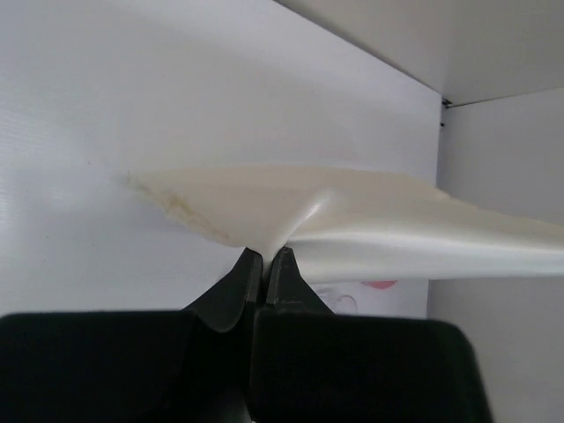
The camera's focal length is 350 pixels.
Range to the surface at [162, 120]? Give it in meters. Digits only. 0.458
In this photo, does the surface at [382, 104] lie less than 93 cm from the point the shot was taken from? Yes
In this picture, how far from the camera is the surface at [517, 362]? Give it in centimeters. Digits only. 76.5
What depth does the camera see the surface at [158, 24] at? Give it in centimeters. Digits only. 45.1
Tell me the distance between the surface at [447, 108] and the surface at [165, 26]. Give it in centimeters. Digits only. 77.7
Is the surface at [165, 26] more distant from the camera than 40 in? No
